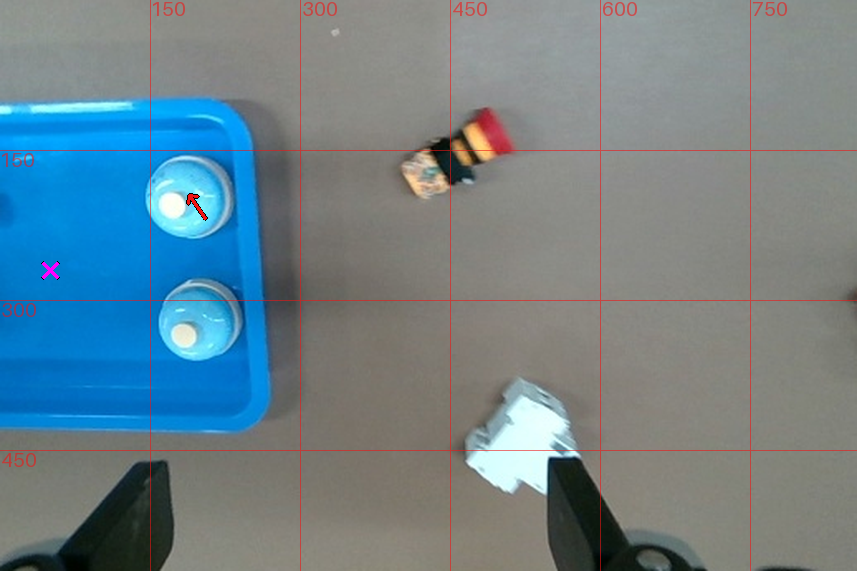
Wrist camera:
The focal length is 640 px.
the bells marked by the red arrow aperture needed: 6.1 cm
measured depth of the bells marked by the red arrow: 46.1 cm
